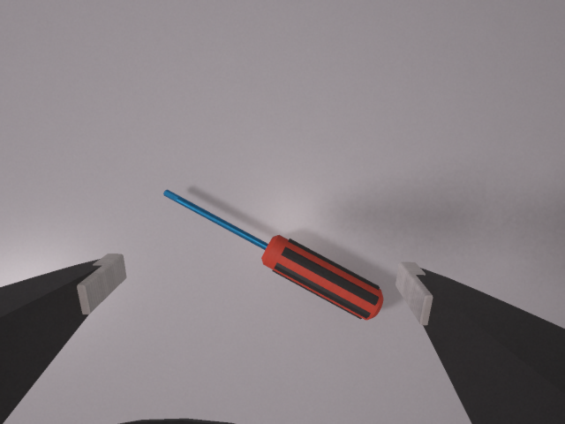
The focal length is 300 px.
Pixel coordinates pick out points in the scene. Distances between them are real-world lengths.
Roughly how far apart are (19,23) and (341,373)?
0.337 meters

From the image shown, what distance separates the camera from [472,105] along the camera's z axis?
203 mm

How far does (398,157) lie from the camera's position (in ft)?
0.667

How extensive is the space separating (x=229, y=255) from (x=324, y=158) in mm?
93

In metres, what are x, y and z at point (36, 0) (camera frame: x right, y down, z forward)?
(-0.178, -0.153, 0.216)

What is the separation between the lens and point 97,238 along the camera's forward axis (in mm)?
209

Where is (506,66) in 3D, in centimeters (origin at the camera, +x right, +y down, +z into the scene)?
(15.2, -9.9, 20.2)

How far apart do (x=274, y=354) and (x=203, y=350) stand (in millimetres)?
49

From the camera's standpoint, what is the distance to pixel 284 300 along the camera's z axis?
0.668 feet

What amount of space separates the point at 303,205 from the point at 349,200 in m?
0.032

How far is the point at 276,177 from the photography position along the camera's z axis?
8.11 inches

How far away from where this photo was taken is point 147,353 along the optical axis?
20.6 centimetres

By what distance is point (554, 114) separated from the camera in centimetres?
20.0

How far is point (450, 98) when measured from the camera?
0.667 feet
